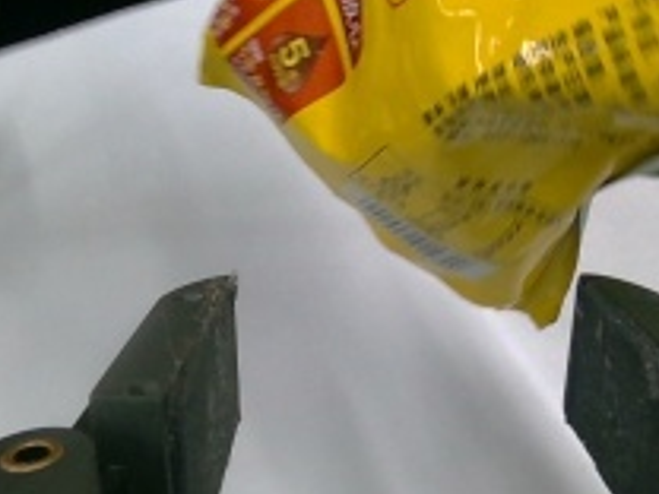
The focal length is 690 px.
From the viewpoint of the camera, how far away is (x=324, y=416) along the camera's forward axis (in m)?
0.204

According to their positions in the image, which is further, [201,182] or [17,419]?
[201,182]

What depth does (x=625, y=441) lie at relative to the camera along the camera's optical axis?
0.082 m

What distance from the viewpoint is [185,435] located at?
0.256ft

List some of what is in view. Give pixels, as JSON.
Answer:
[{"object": "pouch", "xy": [537, 286]}]

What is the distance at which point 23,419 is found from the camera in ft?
0.714

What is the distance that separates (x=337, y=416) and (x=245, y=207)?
0.101 m

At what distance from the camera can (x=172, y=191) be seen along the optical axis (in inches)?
11.19

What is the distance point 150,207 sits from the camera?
27.9 centimetres

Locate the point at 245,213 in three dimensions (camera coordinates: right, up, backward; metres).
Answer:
(-0.032, 0.013, -0.270)

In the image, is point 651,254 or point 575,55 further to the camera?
point 651,254

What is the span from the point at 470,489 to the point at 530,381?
0.039 metres

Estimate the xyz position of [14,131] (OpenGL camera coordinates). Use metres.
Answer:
(-0.146, 0.053, -0.327)

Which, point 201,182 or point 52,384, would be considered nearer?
point 52,384

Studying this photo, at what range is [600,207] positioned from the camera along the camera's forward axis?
0.808 feet

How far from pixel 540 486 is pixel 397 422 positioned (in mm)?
43

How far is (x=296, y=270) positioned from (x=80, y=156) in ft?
0.411

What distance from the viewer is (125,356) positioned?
0.081 meters
